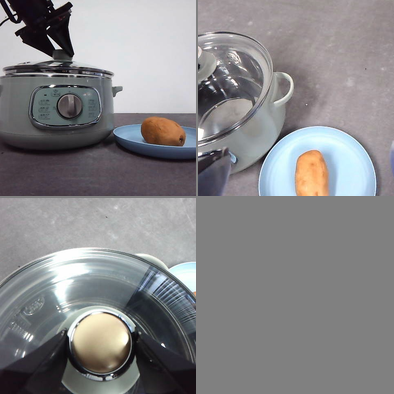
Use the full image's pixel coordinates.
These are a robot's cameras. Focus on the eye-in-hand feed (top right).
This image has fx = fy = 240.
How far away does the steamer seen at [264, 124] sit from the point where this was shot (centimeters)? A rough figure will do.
Roughly 41 cm from the viewpoint.

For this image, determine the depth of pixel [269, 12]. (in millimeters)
The depth is 755 mm.

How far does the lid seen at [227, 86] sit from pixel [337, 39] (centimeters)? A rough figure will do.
Roughly 31 cm.

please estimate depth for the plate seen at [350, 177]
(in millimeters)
Its depth is about 415 mm.

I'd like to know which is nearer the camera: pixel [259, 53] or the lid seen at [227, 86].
It looks like pixel [259, 53] is nearer.

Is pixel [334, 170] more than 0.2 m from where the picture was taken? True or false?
true

